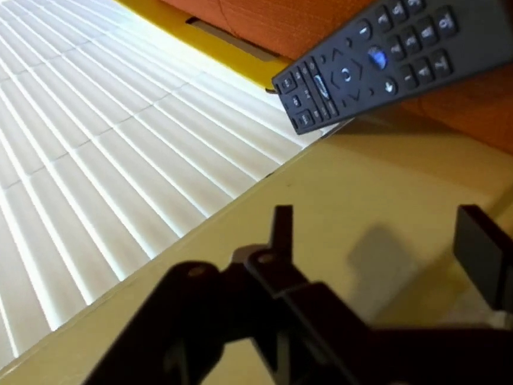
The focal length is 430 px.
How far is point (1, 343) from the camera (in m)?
0.24
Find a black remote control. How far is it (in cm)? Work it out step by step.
Position in the image: (435, 33)
Endpoints: (376, 0), (411, 97)
Size in pixels = √((411 - 376)² + (97 - 0)²) = 103 px
Real size ≈ 4.7 cm
Depth = focal length · real size / size in pixels = 430 · 4.7 / 103 = 19.6 cm
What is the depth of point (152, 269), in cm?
23.7
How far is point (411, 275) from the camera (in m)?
0.20
